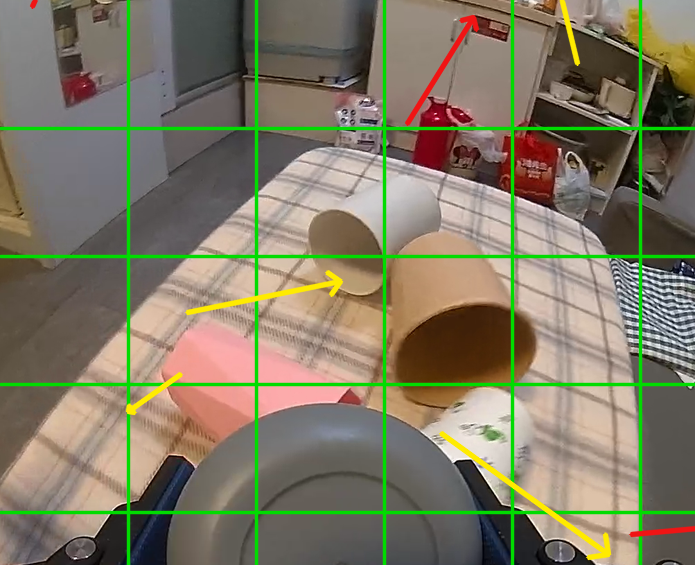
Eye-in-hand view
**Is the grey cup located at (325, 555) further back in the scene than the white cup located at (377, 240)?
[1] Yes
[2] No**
[2] No

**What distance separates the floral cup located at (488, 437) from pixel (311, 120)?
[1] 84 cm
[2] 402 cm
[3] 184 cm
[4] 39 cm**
[3] 184 cm

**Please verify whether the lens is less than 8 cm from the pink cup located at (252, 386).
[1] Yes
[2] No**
[2] No

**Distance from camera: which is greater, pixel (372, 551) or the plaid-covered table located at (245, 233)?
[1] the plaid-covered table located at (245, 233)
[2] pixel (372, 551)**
[1] the plaid-covered table located at (245, 233)

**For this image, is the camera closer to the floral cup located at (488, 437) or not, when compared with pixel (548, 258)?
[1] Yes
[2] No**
[1] Yes

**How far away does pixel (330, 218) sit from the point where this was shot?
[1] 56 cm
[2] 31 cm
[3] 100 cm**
[2] 31 cm

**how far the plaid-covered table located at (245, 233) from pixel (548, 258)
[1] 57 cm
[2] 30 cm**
[2] 30 cm

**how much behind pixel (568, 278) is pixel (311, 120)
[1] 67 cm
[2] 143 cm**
[2] 143 cm

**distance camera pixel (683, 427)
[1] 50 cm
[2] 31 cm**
[1] 50 cm

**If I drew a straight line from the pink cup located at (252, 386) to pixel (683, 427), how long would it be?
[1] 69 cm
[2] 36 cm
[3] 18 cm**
[1] 69 cm

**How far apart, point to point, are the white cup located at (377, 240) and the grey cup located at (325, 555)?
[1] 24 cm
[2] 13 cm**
[1] 24 cm

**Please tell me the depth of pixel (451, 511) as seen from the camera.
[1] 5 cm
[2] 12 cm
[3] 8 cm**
[3] 8 cm

